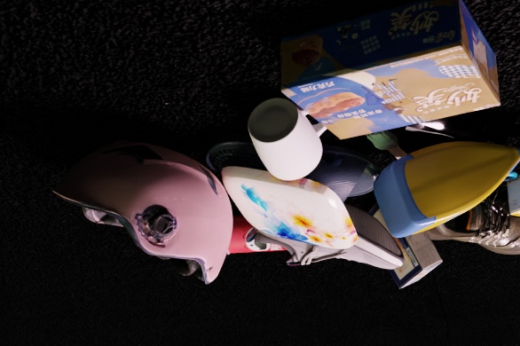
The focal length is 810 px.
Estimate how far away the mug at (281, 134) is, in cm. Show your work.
Opposite edges: (286, 98), (286, 180)
Physical size across the line of sight ≈ 10.7 cm
Size in the image = 180 - 98 = 82 px
Distance from the camera = focal length × physical size / size in the image = 810 × 10.7 / 82 = 105.7 cm
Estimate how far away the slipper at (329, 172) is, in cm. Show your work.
Opposite edges: (213, 146), (375, 180)
Physical size across the line of sight ≈ 23.8 cm
Size in the image = √((375 - 213)² + (180 - 146)²) = 166 px
Distance from the camera = focal length × physical size / size in the image = 810 × 23.8 / 166 = 116.1 cm
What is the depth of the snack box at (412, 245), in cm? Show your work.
Opposite edges: (376, 208), (413, 283)
Physical size across the line of sight ≈ 14.4 cm
Size in the image = √((413 - 376)² + (283 - 208)²) = 84 px
Distance from the camera = focal length × physical size / size in the image = 810 × 14.4 / 84 = 138.9 cm
